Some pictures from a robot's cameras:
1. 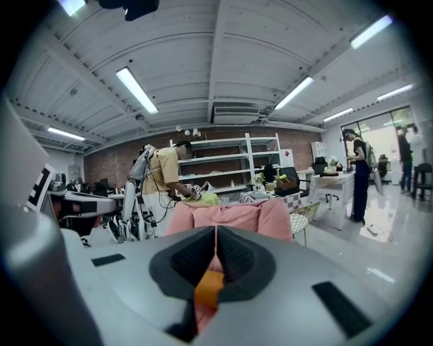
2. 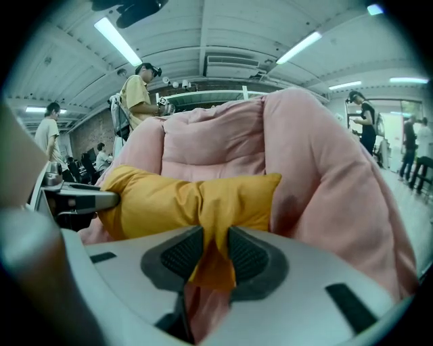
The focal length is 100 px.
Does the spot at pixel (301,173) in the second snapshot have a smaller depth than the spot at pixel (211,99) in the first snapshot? yes
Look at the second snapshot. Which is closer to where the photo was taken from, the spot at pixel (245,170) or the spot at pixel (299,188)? the spot at pixel (299,188)
